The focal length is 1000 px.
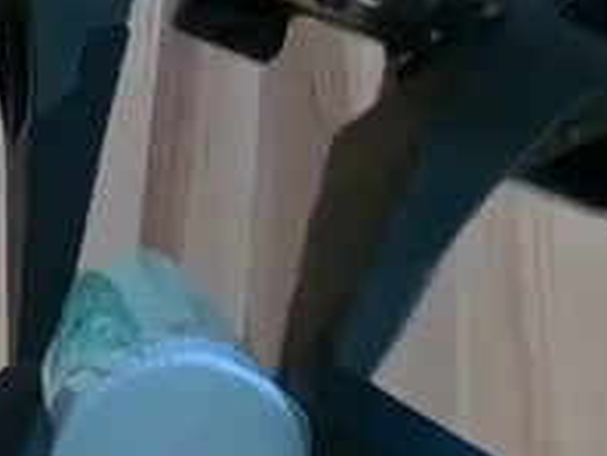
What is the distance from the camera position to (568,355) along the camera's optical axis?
0.431 metres

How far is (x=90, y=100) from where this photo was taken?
146 mm

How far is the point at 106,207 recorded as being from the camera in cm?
37.5

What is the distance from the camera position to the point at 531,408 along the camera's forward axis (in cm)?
41.8

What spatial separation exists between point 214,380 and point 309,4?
10.1 centimetres

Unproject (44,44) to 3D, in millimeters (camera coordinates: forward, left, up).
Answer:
(143, 38, 27)

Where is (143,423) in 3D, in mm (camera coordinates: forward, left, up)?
(93, 15, -18)

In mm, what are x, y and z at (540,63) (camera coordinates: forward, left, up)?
(171, -36, 26)

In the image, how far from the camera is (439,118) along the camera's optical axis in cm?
16.2

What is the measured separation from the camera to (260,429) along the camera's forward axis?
0.317 feet

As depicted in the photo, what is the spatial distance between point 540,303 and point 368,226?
28.4 cm

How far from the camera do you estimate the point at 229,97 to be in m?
0.408

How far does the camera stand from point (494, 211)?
1.439 ft

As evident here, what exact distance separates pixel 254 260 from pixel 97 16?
250mm

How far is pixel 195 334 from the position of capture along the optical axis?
0.102 meters
